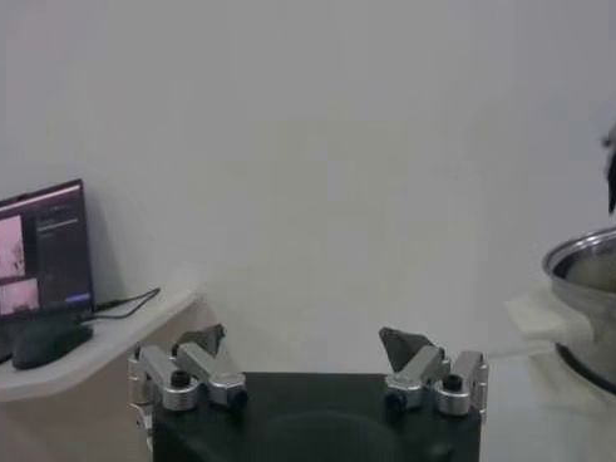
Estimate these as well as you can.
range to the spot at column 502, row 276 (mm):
667
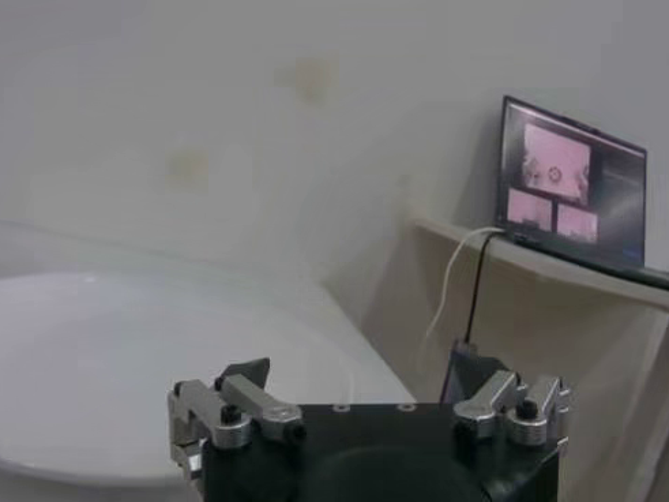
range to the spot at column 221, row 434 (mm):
142
